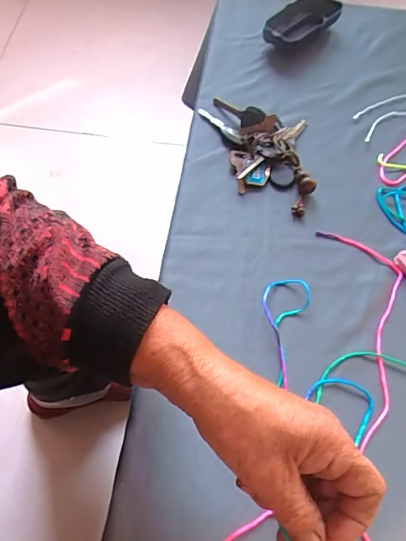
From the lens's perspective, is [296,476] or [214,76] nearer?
[296,476]

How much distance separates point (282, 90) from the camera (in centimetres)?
56.0

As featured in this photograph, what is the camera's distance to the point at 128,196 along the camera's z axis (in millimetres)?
1235

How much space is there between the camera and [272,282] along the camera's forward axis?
406 mm

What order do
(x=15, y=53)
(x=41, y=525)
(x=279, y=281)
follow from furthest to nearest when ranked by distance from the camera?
(x=15, y=53), (x=41, y=525), (x=279, y=281)

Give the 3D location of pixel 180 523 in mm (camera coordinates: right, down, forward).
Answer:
(-16, 188, 298)

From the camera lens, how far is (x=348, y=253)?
1.416 ft

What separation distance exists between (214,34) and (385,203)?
0.331 meters

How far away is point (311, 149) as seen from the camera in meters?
0.503

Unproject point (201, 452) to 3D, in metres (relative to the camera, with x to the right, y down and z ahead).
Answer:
(-0.001, 0.146, 0.327)

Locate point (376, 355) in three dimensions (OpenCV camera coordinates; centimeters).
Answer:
(15.3, 7.6, 37.2)

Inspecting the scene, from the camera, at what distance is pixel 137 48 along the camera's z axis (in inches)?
55.05

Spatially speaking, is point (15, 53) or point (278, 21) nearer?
point (278, 21)

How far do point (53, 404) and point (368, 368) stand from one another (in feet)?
1.649

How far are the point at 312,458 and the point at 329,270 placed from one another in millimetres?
230

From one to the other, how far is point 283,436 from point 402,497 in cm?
17.3

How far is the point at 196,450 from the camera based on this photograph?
32.7 cm

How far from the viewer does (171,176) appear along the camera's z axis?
1.194 meters

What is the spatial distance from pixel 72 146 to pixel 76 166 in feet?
0.180

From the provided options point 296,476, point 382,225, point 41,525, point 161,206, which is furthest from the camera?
point 161,206

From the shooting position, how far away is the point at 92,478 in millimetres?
694

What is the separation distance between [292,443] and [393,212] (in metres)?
0.329
